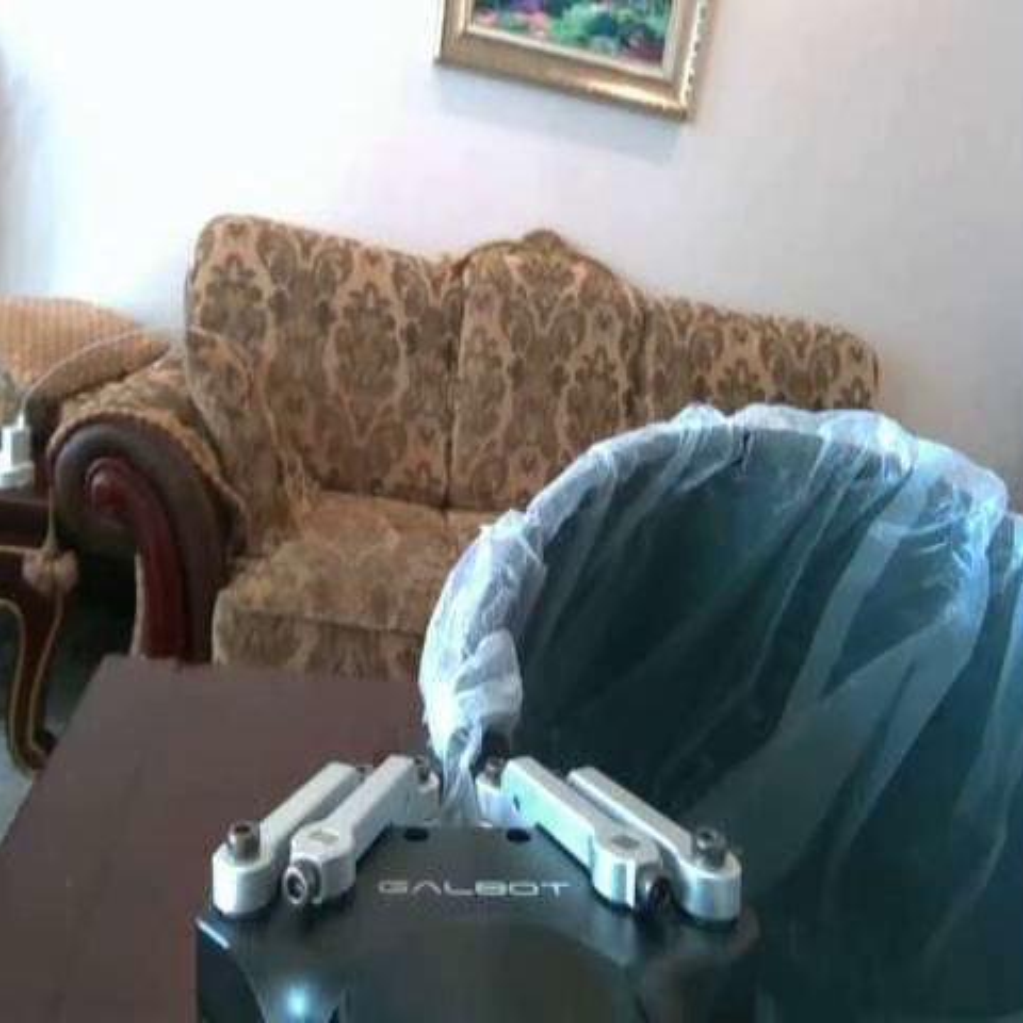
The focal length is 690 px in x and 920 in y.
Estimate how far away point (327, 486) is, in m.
1.910
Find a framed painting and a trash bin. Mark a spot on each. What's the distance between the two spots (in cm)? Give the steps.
Framed painting: at (623, 52), depth ~ 215.9 cm
Trash bin: at (787, 619), depth ~ 24.9 cm
Gap across the image ~ 122.7 cm
Depth gap = 215.9 - 24.9 = 191.0 cm
Straight-line distance = sqrt(gap across the image**2 + depth gap**2) = sqrt(122.7**2 + 191.0**2) = 227.0 cm
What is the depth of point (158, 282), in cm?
212.9
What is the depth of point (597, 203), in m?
2.240
